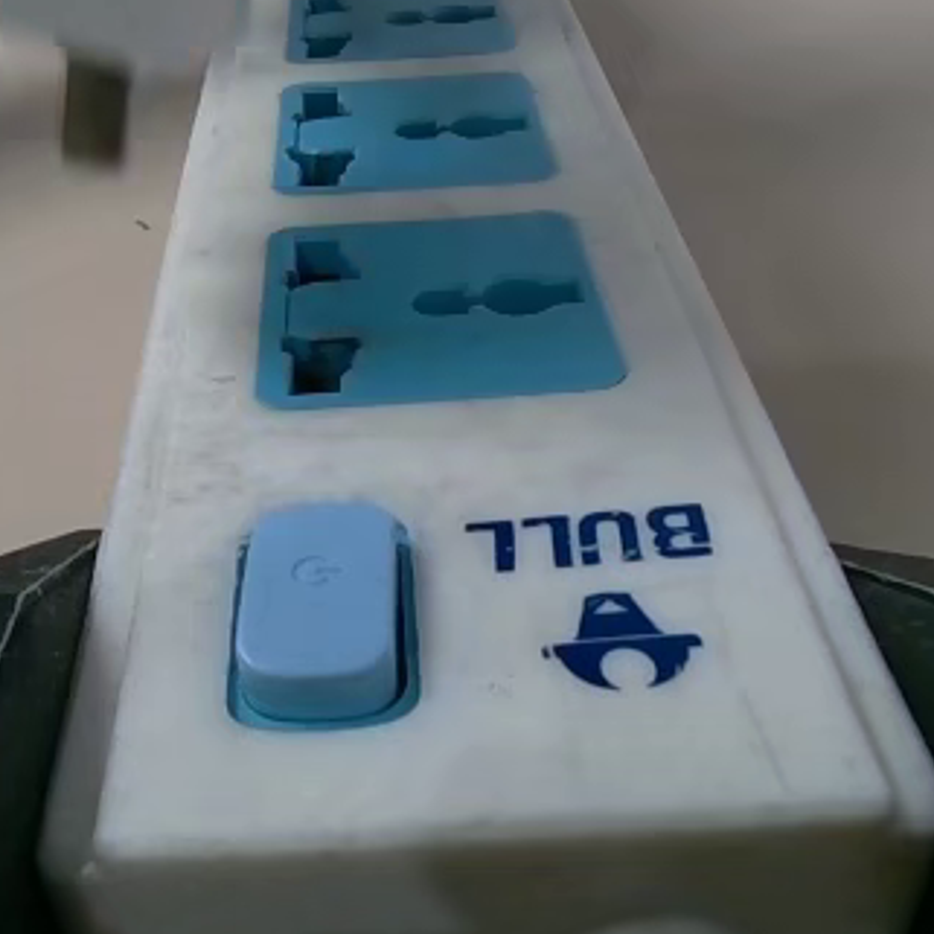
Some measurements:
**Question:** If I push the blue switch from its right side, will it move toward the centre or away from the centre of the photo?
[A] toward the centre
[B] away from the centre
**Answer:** B

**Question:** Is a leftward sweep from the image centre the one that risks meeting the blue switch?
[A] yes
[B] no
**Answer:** A

